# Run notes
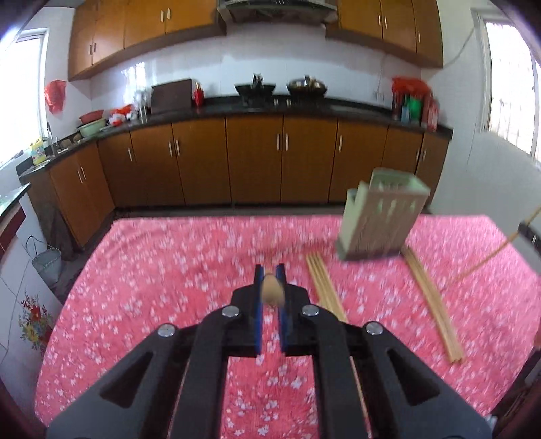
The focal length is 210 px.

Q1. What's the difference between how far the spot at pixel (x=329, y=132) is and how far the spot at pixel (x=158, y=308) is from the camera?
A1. about 1.05 meters

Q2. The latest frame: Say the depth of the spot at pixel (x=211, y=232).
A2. about 0.39 meters

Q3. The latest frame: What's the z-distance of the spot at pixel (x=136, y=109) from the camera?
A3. about 1.48 meters

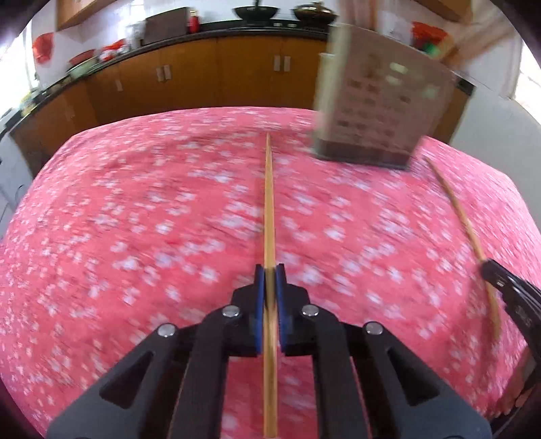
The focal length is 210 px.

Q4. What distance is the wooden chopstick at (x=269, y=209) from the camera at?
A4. about 0.15 meters

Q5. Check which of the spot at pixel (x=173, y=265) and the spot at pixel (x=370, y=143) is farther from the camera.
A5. the spot at pixel (x=370, y=143)

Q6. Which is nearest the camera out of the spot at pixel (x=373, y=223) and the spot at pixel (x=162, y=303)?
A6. the spot at pixel (x=162, y=303)

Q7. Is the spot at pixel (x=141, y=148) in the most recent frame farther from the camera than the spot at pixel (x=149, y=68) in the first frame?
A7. no

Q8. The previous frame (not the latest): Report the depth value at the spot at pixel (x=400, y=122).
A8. about 1.28 meters

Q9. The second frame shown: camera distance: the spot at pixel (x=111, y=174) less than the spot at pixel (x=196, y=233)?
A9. no

